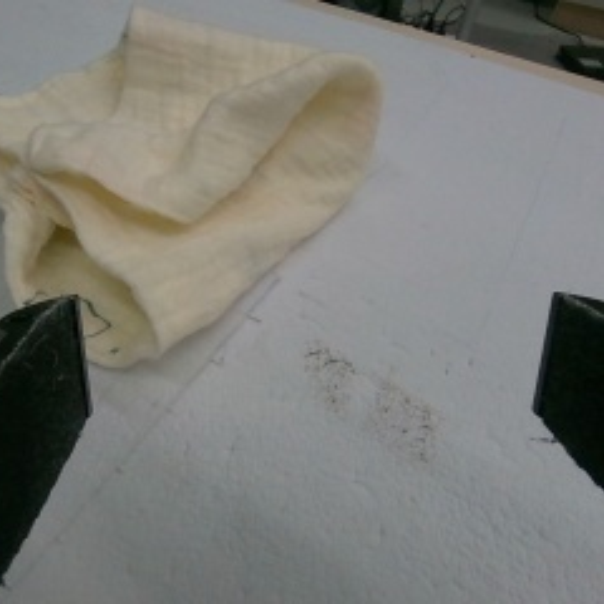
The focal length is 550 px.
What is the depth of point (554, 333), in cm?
9.1
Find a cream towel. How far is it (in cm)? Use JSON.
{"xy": [144, 232], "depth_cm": 20.0}
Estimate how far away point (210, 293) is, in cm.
19.2
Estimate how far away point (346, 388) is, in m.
0.183
